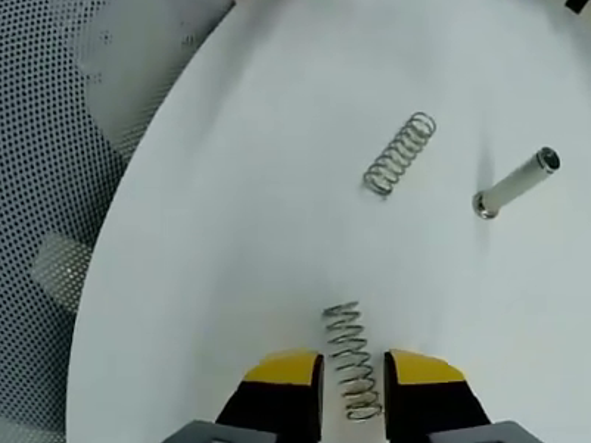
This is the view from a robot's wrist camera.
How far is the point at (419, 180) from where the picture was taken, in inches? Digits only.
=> 5.9
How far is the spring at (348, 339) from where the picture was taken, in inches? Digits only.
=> 4.9
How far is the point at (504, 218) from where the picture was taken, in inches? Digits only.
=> 5.7
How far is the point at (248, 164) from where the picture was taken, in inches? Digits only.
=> 6.1
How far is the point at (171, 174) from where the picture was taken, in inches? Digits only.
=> 6.0
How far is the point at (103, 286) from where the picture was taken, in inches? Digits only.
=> 5.3
